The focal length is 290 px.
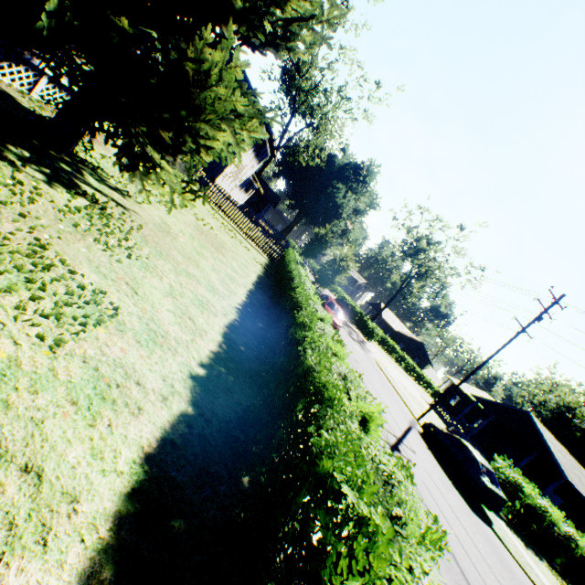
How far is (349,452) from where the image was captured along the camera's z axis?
260cm

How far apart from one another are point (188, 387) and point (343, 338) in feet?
63.6

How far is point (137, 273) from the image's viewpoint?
5.94 meters

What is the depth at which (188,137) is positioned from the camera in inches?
289

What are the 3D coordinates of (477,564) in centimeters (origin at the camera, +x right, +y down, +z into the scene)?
(506, 744, 800)

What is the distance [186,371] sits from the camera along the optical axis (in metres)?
4.73

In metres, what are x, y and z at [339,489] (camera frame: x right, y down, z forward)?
(0.40, 1.67, 2.48)

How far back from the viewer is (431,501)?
9.15m

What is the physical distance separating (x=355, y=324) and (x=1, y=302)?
4519 cm

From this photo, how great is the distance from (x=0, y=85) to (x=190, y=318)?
8867 millimetres

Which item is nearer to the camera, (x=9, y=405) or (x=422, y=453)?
(x=9, y=405)

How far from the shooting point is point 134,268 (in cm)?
602

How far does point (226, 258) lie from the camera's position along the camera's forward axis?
43.1 ft

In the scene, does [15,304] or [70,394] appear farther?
[15,304]

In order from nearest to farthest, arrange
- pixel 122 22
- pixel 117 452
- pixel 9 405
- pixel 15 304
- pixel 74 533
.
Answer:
pixel 74 533, pixel 9 405, pixel 117 452, pixel 15 304, pixel 122 22

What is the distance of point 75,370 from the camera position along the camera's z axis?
10.6 feet

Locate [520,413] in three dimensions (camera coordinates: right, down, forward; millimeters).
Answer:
(21125, 11219, 27094)

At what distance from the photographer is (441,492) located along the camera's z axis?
10.8m

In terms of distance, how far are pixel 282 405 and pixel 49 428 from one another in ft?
8.44

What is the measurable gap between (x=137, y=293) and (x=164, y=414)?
256 centimetres

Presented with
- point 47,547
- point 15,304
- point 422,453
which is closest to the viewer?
point 47,547

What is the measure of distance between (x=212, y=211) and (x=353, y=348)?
14.9 meters

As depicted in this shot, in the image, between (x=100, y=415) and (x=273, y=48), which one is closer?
(x=100, y=415)
